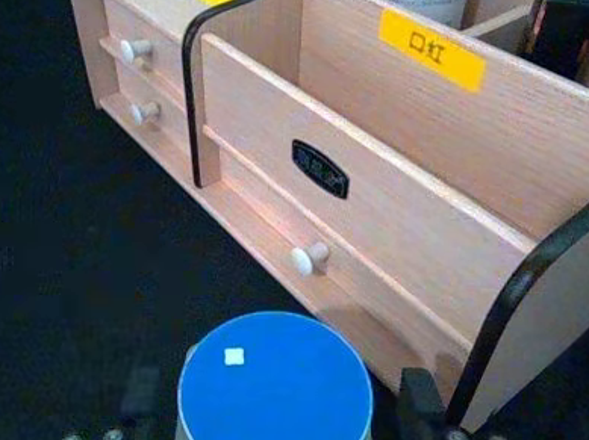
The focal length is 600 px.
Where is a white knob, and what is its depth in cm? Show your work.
Location: (311, 259)
Opposite edges: (294, 264), (329, 256)
Size in the image = √((329 − 294)² + (264 − 256)²) = 36 px
Actual size ≈ 1.5 cm
Distance = focal length × actual size / size in the image = 600 × 1.5 / 36 = 25.0 cm
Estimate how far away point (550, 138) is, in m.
0.199
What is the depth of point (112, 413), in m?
0.224
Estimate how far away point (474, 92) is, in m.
0.216
